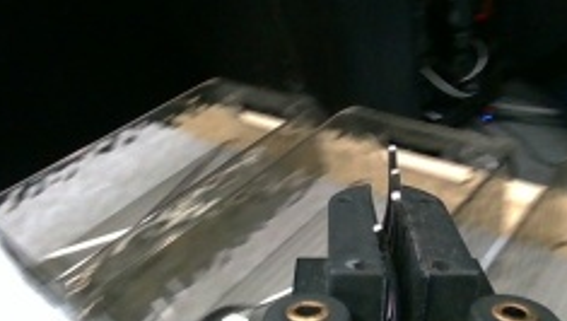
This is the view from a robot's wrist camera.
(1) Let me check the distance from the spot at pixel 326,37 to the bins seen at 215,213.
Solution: 1175 mm
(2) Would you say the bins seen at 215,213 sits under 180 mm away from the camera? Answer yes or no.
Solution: no
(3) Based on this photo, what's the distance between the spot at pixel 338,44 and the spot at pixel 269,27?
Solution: 235 mm
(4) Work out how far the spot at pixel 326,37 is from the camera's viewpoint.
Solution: 1513 mm
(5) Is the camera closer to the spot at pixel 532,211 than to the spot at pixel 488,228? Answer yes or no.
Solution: yes
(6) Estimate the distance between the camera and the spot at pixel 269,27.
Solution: 1387 mm
